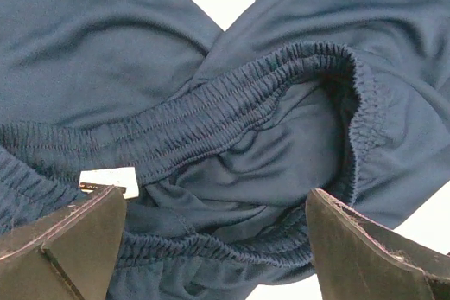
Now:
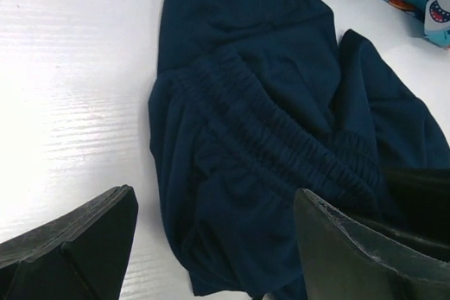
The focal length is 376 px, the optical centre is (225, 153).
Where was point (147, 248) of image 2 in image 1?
hidden
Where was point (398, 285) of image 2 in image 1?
on the gripper
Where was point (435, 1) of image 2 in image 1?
out of view
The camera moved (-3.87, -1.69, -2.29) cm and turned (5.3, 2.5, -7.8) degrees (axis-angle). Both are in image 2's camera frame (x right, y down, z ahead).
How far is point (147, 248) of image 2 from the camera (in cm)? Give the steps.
In image 1: hidden, so can't triangulate
Depth: about 26.6 cm
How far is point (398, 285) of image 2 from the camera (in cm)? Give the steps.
In image 1: it moves with the camera, so can't triangulate
Depth: about 5.8 cm
